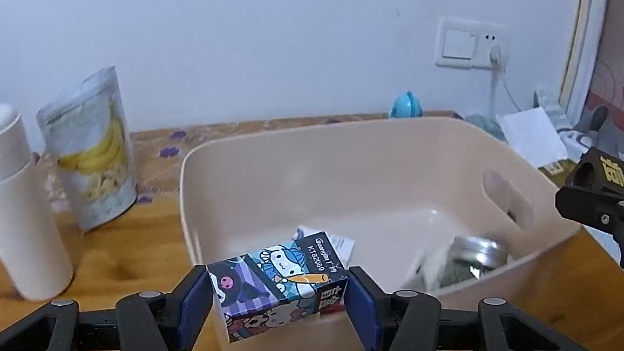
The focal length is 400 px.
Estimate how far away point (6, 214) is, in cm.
26.9
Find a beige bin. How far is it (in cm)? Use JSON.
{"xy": [407, 184], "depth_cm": 42.5}
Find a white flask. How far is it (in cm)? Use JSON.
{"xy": [2, 177], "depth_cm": 25.6}
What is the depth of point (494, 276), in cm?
20.8
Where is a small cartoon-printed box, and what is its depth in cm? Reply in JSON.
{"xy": [263, 289], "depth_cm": 13.6}
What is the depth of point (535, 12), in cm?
65.1
